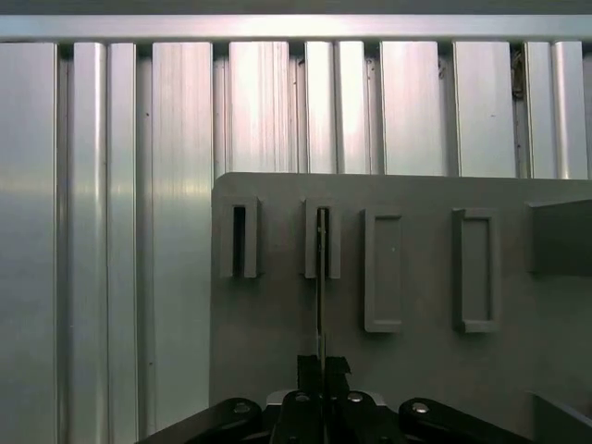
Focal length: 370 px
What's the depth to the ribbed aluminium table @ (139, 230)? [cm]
18.7 centimeters
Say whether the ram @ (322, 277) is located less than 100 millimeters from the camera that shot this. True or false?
false
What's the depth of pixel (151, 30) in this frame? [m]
0.189 meters
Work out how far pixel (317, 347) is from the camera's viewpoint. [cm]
16.8 centimeters
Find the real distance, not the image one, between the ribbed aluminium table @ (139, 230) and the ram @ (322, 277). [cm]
9.7 centimeters
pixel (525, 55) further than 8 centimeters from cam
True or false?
true
